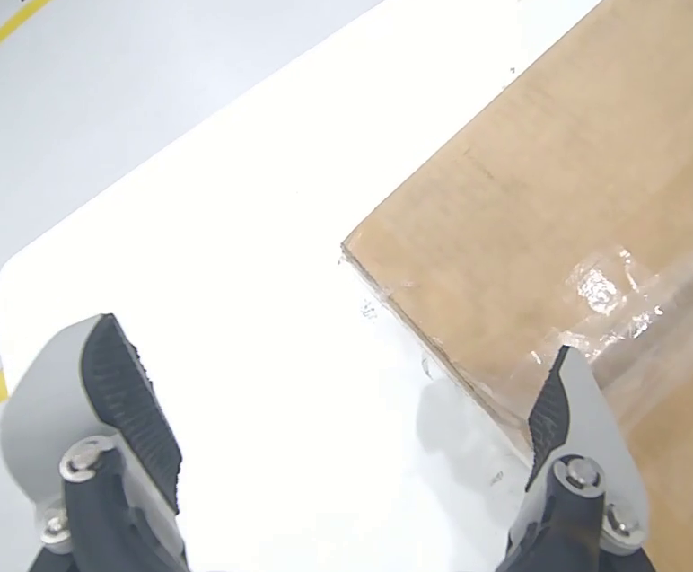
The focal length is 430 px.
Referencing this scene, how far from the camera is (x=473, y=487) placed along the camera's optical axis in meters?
0.311

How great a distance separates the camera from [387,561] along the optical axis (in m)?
0.310

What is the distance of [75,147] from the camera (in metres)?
1.479

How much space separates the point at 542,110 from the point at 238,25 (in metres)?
1.519

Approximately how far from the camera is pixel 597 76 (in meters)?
0.201

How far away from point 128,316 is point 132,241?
0.084 m

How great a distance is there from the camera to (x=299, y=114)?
446 millimetres

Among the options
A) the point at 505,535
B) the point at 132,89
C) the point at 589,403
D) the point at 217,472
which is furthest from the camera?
the point at 132,89

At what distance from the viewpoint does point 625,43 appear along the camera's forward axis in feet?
0.661

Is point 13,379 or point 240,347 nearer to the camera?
point 240,347

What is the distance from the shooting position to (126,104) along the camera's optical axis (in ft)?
4.829

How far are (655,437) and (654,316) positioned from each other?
0.047 meters

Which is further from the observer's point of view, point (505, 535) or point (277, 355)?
point (277, 355)

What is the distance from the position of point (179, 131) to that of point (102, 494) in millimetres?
1474

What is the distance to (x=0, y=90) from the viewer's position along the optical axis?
1705mm

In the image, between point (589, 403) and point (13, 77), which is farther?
point (13, 77)

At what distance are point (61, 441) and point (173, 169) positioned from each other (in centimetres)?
44.7

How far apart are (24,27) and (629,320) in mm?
2433

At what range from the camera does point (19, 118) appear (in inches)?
63.56

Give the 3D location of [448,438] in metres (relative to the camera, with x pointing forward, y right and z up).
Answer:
(0.325, 0.080, -0.119)

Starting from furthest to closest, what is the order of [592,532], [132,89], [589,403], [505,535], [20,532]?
[132,89] > [20,532] > [505,535] > [589,403] > [592,532]

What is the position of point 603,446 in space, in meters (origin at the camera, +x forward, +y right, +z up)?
(0.089, 0.056, -0.035)

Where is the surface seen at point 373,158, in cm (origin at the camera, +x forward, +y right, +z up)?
(41.0, 2.5, 11.7)
